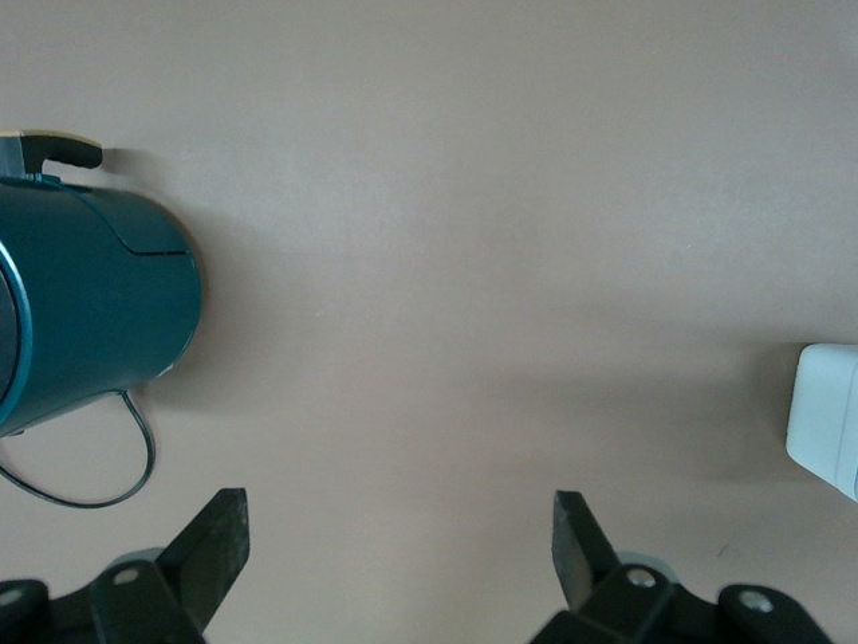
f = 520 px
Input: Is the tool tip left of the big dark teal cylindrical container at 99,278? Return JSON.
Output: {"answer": false}
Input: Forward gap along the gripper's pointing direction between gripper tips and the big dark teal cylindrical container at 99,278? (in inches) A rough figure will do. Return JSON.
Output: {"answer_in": 11}
